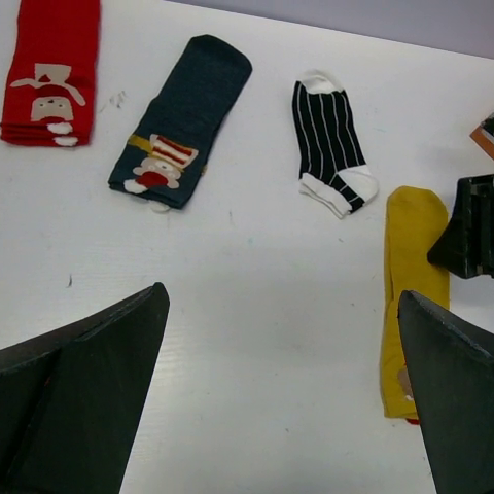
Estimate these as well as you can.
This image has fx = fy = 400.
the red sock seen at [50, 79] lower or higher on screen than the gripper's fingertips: Higher.
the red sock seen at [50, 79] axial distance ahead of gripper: 0.324 m.
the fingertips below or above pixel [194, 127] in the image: Below.
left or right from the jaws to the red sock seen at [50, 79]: Left.
